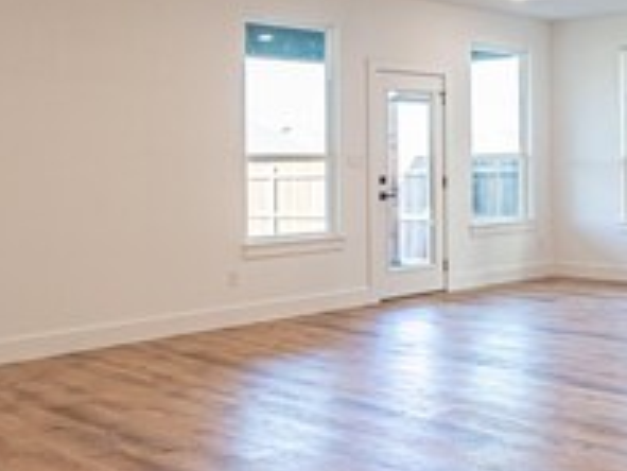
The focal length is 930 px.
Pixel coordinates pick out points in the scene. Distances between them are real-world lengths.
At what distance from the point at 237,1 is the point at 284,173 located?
1394 millimetres

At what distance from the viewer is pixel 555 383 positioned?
197 inches

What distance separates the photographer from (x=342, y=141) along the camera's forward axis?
313 inches

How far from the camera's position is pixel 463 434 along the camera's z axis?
4.24 meters

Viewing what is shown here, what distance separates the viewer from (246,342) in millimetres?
6811

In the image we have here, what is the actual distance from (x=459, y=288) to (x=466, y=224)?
1.98 ft

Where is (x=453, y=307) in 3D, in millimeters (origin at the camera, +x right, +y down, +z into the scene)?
(1187, 598, 7828)

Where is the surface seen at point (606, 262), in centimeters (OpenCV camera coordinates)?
(291, 30, 899)

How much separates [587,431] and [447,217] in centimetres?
472

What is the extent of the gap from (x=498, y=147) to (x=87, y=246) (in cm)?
412

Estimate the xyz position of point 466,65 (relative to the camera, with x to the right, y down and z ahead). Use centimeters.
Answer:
(145, -162, 872)

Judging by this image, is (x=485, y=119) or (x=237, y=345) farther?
(x=485, y=119)

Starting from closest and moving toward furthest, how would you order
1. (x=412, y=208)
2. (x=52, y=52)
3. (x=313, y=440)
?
(x=313, y=440)
(x=52, y=52)
(x=412, y=208)

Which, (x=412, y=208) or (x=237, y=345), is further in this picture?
(x=412, y=208)

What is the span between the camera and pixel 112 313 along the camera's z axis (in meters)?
6.97

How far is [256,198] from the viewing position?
765 centimetres

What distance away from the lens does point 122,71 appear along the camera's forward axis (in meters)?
6.91

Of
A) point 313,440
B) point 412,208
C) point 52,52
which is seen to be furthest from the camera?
point 412,208

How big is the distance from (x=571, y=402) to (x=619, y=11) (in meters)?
5.21

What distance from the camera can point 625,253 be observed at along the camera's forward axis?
8802 millimetres

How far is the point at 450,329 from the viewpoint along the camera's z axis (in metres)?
6.80

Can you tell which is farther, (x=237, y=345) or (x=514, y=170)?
(x=514, y=170)

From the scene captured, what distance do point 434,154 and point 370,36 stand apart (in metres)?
1.29
